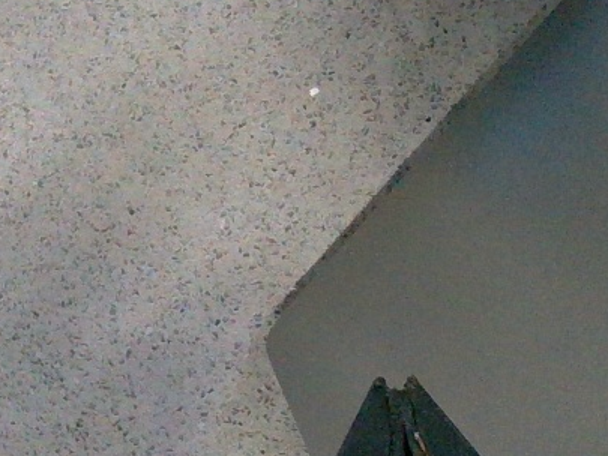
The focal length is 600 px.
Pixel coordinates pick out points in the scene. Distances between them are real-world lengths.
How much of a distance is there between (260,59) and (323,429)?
0.506 ft

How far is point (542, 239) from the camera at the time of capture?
20.4cm

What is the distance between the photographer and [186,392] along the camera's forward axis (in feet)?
0.78

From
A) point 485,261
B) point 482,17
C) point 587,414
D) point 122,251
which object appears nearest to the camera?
point 587,414

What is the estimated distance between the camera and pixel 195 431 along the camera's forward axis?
0.763ft

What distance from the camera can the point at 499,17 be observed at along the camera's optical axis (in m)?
0.23

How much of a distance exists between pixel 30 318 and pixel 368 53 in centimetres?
18.6

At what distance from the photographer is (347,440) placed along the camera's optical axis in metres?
0.08

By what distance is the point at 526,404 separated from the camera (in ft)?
0.63

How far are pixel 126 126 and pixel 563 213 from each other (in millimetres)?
187

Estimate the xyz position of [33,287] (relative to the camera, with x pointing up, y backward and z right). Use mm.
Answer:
(-27, -272, -121)

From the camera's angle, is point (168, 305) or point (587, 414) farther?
point (168, 305)

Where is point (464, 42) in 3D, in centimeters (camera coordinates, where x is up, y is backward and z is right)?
(7.1, -23.4, 6.2)

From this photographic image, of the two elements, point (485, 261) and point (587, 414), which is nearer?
point (587, 414)

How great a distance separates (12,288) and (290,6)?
17.6 centimetres

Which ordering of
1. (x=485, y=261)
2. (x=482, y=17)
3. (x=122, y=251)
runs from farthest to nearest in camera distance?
(x=122, y=251) → (x=482, y=17) → (x=485, y=261)

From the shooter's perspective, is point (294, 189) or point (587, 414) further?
point (294, 189)

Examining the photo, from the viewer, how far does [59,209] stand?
10.90 inches

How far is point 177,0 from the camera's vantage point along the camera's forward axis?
0.28 meters

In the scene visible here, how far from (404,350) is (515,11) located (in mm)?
135

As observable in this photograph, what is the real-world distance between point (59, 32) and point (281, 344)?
0.625 feet

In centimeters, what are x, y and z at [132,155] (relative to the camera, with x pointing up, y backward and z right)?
(3.2, -27.0, -7.5)

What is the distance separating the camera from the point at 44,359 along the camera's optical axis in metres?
0.26
